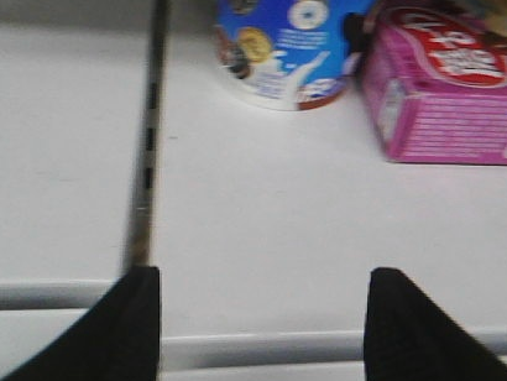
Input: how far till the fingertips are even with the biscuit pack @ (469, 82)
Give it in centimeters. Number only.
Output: 14.0
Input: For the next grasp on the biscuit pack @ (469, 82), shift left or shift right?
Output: right
